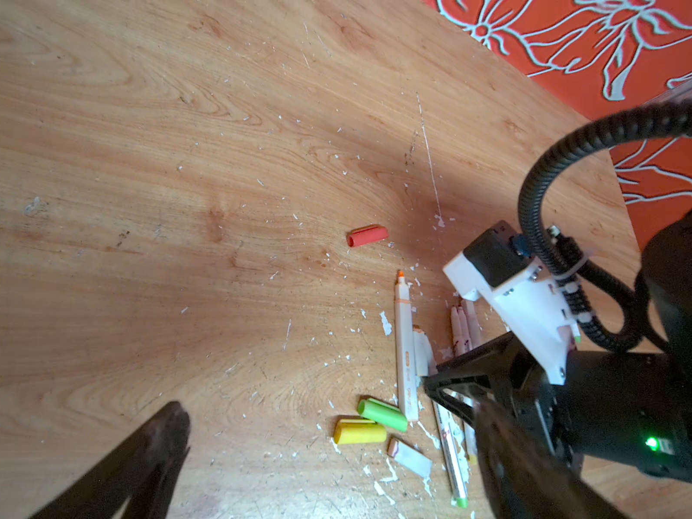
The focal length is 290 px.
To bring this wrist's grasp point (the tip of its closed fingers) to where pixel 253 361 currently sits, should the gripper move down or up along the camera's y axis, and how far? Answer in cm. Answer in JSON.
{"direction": "down", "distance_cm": 2.0}

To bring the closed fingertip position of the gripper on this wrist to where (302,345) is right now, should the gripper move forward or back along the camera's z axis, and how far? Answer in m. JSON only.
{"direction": "forward", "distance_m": 0.131}

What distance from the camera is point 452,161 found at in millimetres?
388

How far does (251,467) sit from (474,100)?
51.4 cm

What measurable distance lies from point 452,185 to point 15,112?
39.9 centimetres

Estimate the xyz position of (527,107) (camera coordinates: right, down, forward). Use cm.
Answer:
(32.6, -25.9, 54.5)

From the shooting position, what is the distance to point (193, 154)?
8.62 inches

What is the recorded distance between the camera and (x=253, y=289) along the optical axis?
8.57 inches

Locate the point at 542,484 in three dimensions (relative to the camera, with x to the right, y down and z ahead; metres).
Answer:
(0.044, 0.048, 0.071)

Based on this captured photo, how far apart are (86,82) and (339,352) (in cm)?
26.6

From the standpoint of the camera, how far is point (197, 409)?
0.595ft

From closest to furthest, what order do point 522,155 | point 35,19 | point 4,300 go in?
point 4,300 → point 35,19 → point 522,155

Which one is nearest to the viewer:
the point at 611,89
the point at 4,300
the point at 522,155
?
the point at 4,300

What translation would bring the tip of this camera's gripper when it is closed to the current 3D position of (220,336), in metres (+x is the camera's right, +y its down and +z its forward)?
(-0.080, 0.002, 0.103)

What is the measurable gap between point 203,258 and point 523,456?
201 millimetres

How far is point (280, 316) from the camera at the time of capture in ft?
0.732

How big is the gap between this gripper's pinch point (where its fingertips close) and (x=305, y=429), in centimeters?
13.7

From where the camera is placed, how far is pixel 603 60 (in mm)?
592

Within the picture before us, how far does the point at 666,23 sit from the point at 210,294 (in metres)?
0.838

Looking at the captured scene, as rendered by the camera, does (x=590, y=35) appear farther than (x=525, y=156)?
Yes

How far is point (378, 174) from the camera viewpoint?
1.030ft

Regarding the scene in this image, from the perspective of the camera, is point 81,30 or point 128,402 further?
point 81,30

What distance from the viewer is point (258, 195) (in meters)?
0.238

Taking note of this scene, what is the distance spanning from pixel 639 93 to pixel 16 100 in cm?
100.6

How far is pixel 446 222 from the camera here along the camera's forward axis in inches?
13.76

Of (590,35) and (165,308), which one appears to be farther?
(590,35)

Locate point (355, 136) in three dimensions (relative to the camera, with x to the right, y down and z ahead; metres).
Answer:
(0.009, -0.125, 0.312)
